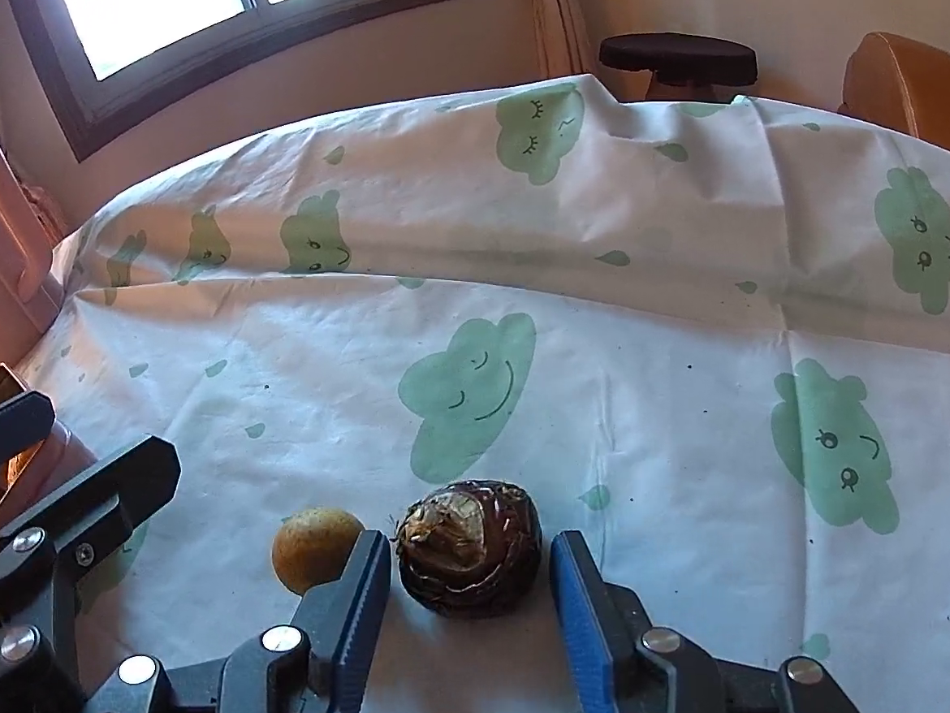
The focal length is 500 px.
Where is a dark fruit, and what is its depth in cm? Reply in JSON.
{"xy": [471, 542], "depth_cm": 11.2}
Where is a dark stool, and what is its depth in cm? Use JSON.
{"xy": [684, 65], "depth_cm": 127.1}
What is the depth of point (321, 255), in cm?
23.5
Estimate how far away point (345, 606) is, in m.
0.09
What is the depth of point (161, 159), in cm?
90.7
